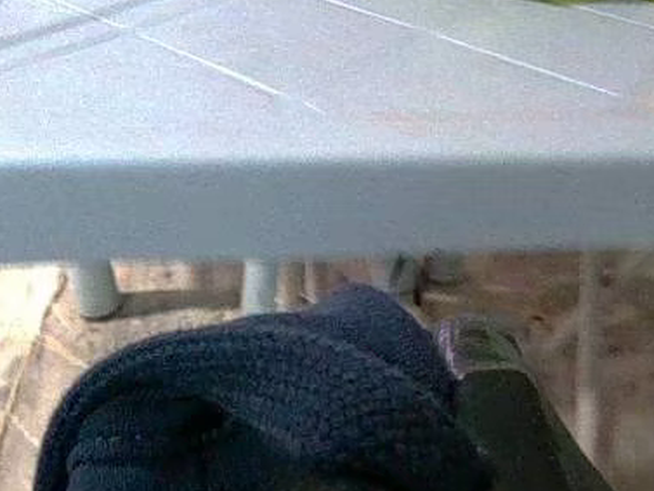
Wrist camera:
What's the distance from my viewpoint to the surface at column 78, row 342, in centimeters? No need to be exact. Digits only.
125

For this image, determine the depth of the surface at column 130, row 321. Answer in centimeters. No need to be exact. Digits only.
129

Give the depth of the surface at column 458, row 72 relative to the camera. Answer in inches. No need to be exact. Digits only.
10

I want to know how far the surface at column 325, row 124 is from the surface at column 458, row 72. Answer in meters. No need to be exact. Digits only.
0.07

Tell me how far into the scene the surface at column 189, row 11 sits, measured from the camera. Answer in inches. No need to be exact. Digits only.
13

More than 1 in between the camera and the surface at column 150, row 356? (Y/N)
Y

